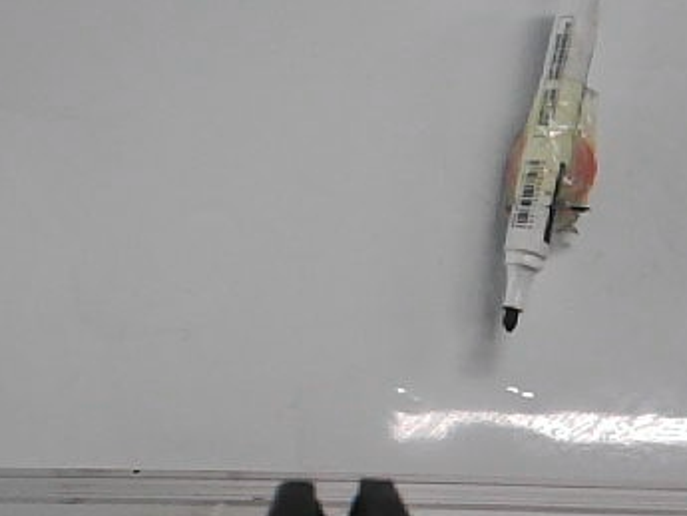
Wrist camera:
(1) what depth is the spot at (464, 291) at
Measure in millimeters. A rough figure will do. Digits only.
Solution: 339
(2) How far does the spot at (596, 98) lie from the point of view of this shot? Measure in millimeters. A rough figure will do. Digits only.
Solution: 350
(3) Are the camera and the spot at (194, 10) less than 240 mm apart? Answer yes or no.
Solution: no
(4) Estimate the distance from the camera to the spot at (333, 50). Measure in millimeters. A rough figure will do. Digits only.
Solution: 358
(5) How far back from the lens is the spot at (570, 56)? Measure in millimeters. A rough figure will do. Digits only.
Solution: 331
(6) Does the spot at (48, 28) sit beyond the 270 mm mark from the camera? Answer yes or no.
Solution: yes
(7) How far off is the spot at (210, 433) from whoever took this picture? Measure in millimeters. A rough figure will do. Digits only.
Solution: 325
